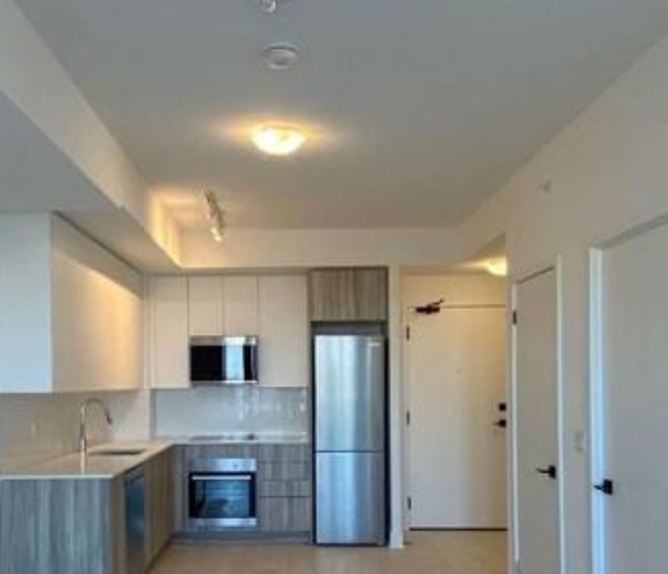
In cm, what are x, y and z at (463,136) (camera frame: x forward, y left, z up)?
(403, -64, 73)

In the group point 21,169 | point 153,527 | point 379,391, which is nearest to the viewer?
point 21,169

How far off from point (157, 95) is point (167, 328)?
3497 mm

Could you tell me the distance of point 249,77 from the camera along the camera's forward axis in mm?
3202

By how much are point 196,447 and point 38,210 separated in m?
2.78

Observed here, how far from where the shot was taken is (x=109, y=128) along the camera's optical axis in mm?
3770

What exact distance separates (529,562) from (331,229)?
306cm

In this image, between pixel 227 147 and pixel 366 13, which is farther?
pixel 227 147

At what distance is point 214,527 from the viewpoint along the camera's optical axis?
611 centimetres

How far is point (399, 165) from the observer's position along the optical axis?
14.8ft

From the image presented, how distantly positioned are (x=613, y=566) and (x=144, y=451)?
132 inches

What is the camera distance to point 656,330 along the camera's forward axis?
2956 millimetres

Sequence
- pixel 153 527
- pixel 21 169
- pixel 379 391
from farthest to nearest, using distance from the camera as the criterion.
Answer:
1. pixel 379 391
2. pixel 153 527
3. pixel 21 169

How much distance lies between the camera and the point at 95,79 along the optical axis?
3.19 meters

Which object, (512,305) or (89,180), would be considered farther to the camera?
(512,305)

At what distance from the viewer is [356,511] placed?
239 inches

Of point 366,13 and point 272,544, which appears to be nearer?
point 366,13

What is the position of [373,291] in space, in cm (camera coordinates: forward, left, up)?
(634, -31, -6)

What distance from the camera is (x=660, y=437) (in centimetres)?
287

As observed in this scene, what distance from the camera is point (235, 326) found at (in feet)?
21.5

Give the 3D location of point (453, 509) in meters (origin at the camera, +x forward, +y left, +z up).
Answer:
(6.75, -1.07, -2.03)

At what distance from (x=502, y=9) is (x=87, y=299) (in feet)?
10.0

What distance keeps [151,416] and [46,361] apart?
2.69 m
